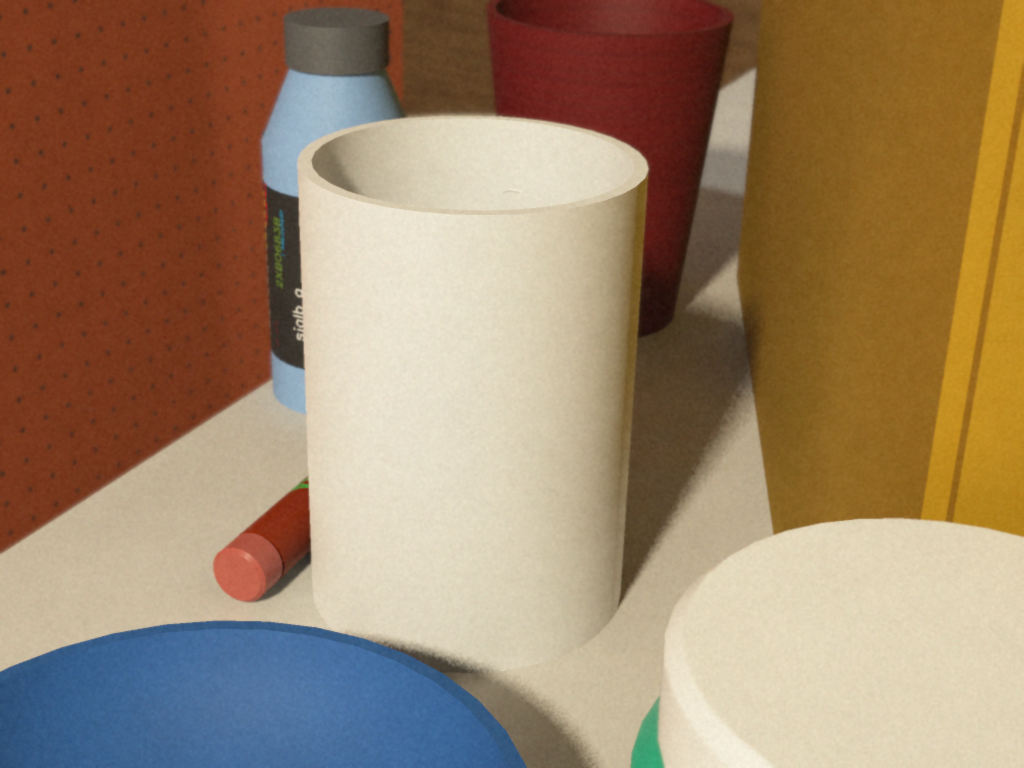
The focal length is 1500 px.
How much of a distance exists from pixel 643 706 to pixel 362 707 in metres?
0.07

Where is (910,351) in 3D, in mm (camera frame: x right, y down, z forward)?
(61, -5, 228)

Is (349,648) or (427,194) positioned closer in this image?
(349,648)

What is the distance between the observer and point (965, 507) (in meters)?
0.21

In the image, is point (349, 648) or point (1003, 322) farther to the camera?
point (349, 648)

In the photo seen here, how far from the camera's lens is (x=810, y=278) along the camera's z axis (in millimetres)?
352

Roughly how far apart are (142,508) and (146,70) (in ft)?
1.43

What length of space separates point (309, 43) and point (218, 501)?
0.13 m

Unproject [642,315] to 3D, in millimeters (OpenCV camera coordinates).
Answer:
(45, -24, 514)

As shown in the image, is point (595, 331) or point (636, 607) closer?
point (595, 331)

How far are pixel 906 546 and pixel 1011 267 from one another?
38 mm

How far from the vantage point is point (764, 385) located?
44.5cm

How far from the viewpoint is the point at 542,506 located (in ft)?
1.06

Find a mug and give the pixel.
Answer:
(469, 382)

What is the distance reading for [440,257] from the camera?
297 mm

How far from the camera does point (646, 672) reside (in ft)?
1.12

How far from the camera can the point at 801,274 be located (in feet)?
1.22

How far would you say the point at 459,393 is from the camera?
30.9 centimetres
